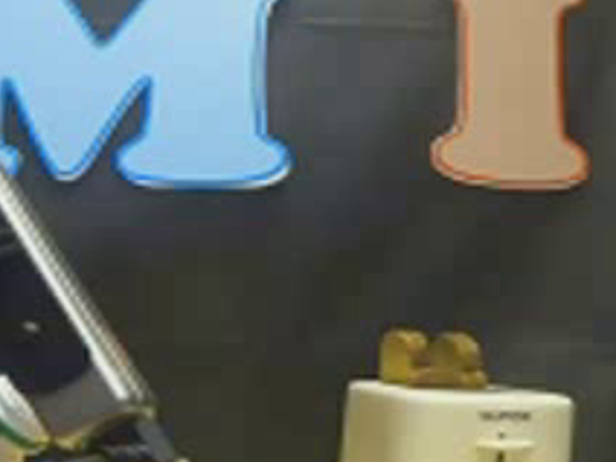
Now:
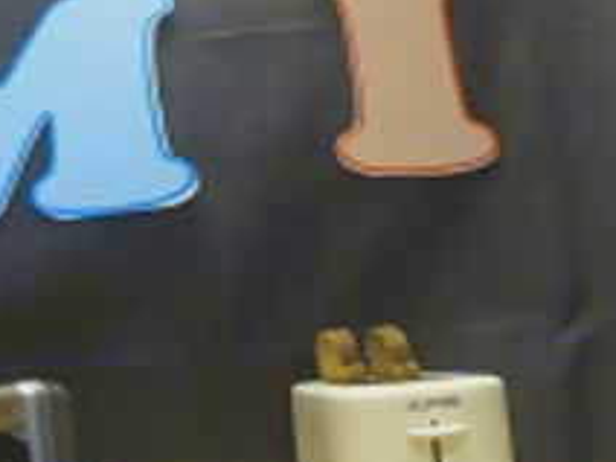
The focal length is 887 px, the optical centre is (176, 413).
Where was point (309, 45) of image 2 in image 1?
[421, 44]
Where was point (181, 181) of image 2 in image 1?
[271, 163]
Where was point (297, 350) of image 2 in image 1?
[360, 347]
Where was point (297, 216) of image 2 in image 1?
[380, 214]
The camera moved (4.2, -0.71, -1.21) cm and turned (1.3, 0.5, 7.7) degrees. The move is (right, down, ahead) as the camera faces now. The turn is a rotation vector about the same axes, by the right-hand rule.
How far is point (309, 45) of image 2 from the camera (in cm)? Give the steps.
In image 1: (421, 44)
Lens distortion: too large to triangulate
Depth by eye ≈ 76.7 cm
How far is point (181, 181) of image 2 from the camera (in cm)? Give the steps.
In image 1: (271, 163)
Lens distortion: too large to triangulate
Depth by eye ≈ 78.4 cm
